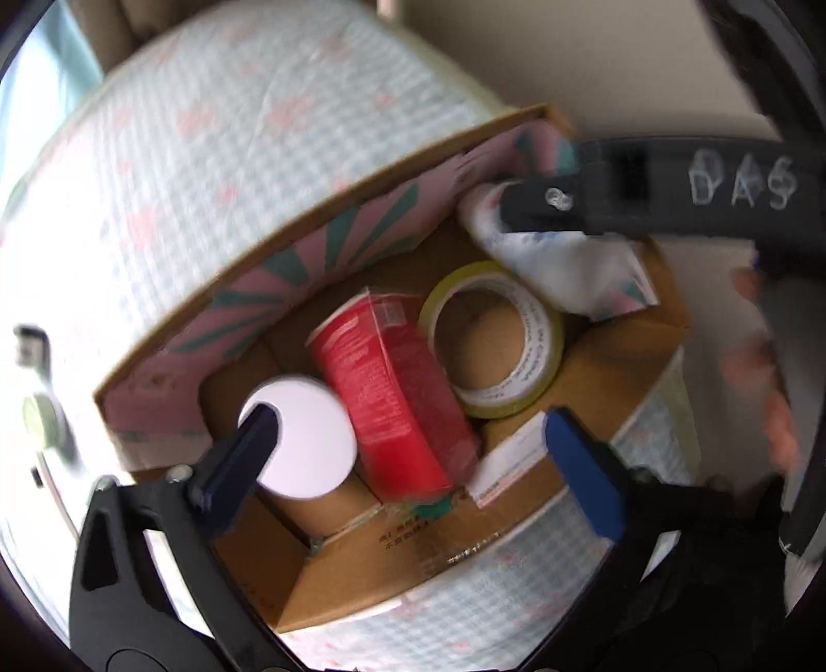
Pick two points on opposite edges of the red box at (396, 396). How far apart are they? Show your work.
Physical size ≈ 5.6 cm
Opposite edges: (350, 417), (445, 375)
Size in pixels = √((445 - 350)² + (417 - 375)²) = 104 px
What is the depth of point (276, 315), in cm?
19.0
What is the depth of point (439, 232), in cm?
22.9
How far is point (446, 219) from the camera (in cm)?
22.8
